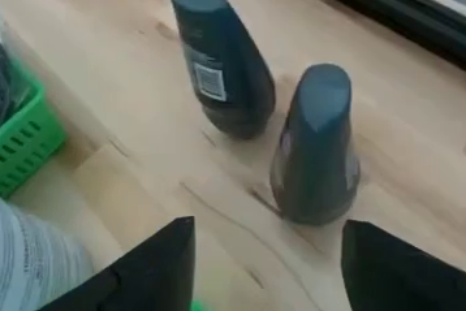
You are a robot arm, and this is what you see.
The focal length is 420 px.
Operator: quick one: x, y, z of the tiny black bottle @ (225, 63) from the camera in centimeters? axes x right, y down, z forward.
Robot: (-0.1, -4.6, 20.0)
